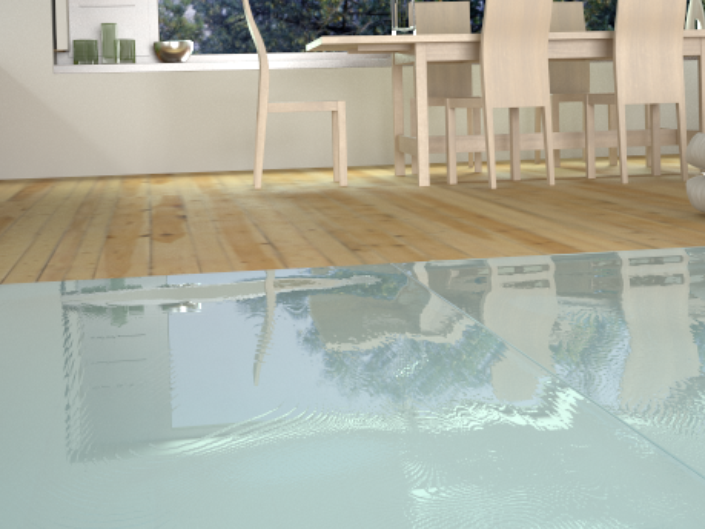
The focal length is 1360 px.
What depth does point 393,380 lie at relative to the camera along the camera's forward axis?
7.63ft

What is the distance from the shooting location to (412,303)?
123 inches

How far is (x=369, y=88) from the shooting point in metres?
8.78

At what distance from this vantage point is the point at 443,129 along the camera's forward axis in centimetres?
889

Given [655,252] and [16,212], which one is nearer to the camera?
[655,252]

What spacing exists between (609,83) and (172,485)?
7648 millimetres

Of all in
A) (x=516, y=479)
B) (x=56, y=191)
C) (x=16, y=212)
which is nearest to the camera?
(x=516, y=479)

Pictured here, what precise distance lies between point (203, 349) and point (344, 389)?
0.49m

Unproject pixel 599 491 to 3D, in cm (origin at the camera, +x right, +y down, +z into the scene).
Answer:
(30, 27, 166)

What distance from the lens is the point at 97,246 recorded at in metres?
4.55

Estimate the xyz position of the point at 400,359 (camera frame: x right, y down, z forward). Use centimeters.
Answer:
(9, 17, 250)

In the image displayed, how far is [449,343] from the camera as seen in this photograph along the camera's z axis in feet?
8.64

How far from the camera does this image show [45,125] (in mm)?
8517

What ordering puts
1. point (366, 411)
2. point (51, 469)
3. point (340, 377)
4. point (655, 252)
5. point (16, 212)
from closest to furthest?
point (51, 469)
point (366, 411)
point (340, 377)
point (655, 252)
point (16, 212)

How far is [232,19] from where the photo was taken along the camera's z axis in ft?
29.6

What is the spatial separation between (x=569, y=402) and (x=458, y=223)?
2.82 meters

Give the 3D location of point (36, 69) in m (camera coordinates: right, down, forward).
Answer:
(-1.94, -1.20, 8.47)

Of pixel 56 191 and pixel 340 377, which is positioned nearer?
pixel 340 377

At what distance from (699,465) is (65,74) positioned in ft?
23.8

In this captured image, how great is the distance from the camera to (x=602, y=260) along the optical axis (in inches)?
148

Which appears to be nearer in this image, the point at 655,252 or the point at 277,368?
the point at 277,368

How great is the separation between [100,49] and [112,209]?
10.3ft

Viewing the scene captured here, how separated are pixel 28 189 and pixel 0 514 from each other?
19.6 feet
